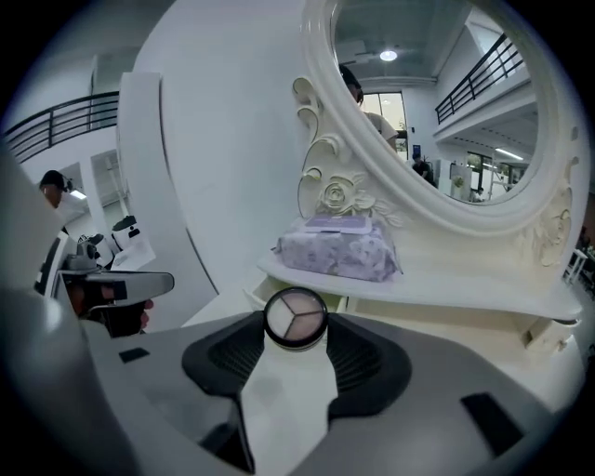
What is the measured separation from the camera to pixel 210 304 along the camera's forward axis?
11.14 inches

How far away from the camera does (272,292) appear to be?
0.827 ft

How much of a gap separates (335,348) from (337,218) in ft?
0.562

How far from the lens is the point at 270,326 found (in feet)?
0.299

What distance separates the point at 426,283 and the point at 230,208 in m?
0.548

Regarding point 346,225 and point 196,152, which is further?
point 196,152

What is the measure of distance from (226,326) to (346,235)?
0.148 metres

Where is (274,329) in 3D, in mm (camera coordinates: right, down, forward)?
(-16, 61, 90)

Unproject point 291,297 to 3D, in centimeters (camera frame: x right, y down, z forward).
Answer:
(-0.4, 4.1, 10.2)

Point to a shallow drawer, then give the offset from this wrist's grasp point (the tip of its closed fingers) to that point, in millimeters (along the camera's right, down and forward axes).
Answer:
(258, 288), offset (-57, 21, 118)

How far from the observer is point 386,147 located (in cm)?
16.3

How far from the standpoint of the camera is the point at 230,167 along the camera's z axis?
380 mm

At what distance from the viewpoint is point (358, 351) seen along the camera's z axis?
0.201ft

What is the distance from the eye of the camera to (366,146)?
174mm

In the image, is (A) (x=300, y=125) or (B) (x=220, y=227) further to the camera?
(B) (x=220, y=227)

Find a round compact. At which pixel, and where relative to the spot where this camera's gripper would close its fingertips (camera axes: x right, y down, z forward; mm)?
(296, 316), offset (6, -1, -12)

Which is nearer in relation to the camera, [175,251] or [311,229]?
[311,229]

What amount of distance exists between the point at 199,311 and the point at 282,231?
290mm

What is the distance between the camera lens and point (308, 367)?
0.517 ft
